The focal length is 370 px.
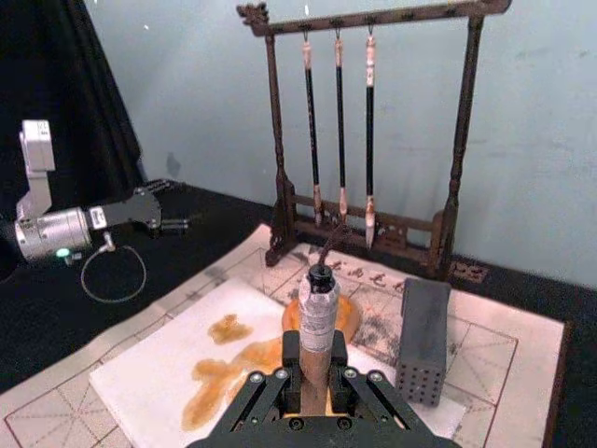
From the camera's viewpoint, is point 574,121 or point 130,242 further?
point 130,242

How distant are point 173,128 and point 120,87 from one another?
0.697 feet

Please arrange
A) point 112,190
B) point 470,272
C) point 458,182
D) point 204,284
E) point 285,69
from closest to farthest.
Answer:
point 458,182
point 470,272
point 204,284
point 285,69
point 112,190

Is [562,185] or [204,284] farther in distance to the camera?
[204,284]

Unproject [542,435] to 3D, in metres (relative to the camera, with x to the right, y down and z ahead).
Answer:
(0.218, 0.187, 0.323)

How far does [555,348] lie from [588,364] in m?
0.03

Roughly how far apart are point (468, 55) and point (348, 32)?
0.23 meters

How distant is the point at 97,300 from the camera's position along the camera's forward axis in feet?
1.84

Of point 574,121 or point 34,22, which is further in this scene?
point 34,22

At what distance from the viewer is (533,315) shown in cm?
44.4

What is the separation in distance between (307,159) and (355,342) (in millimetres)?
364

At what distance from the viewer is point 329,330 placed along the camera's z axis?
0.434ft

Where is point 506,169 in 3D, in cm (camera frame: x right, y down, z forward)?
(27.9, -7.3, 48.5)

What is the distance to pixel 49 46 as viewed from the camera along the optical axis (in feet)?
2.89

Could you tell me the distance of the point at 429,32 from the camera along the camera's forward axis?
1.532 ft

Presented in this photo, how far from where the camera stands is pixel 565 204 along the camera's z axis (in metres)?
0.46

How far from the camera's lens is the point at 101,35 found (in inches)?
36.01

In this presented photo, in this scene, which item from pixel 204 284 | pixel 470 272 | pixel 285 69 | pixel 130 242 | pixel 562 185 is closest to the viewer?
pixel 562 185

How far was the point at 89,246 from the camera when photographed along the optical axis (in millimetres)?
491

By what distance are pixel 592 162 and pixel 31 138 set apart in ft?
2.03

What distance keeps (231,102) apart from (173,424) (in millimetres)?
585

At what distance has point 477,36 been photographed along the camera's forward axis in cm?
34.6

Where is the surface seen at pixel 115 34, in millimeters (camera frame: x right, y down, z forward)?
(-437, -459, 878)
